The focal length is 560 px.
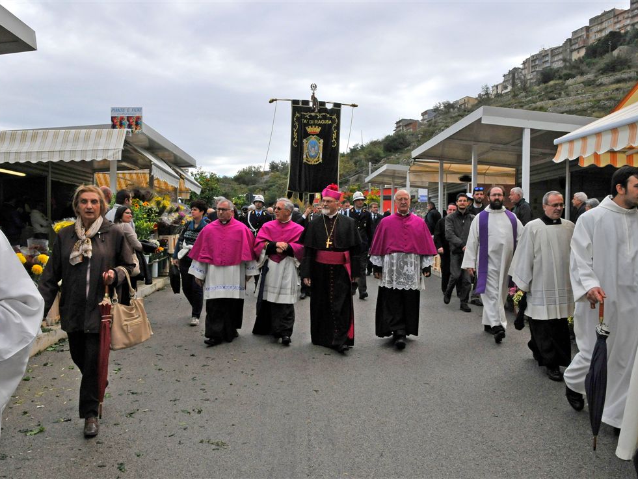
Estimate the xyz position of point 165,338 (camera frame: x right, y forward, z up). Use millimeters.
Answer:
(-2062, 7483, -1333)

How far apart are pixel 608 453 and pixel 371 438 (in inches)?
64.3

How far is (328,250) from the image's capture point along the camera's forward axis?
7.22m

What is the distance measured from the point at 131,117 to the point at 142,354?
12.6 metres

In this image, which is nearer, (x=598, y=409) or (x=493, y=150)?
(x=598, y=409)

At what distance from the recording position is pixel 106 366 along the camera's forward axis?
4284 mm

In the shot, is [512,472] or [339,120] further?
[339,120]

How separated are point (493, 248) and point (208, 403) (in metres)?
4.61

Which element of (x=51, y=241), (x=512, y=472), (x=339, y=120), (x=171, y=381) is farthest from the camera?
(x=339, y=120)

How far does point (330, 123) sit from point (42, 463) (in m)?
12.9

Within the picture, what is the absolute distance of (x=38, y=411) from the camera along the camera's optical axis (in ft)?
15.3

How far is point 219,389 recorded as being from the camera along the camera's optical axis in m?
5.30

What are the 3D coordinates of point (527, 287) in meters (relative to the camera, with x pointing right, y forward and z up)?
(2.19, 5.80, -0.50)

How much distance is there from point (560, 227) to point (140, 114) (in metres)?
19.9

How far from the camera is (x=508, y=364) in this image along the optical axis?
20.0ft

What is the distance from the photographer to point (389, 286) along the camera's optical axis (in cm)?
724

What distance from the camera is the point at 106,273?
4202 millimetres

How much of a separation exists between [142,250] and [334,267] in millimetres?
2389

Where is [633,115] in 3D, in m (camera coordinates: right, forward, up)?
(3.03, 5.33, 1.19)

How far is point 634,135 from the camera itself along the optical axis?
17.1 feet

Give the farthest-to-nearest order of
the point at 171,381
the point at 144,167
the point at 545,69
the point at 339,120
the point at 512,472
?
the point at 545,69 > the point at 144,167 > the point at 339,120 > the point at 171,381 > the point at 512,472

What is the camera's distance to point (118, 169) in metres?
20.2

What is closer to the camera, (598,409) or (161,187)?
(598,409)
